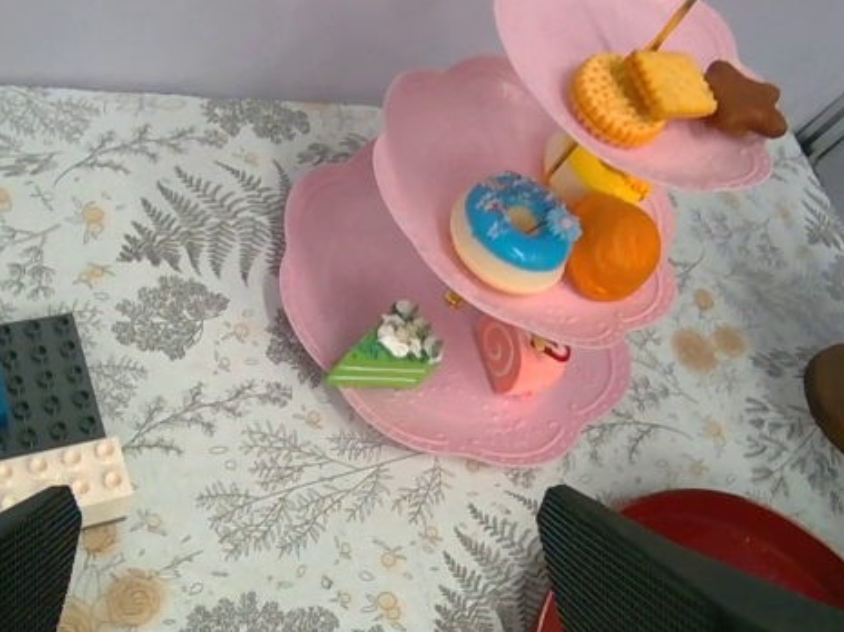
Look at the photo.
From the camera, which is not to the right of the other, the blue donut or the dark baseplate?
The dark baseplate
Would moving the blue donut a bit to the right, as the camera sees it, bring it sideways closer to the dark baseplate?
No
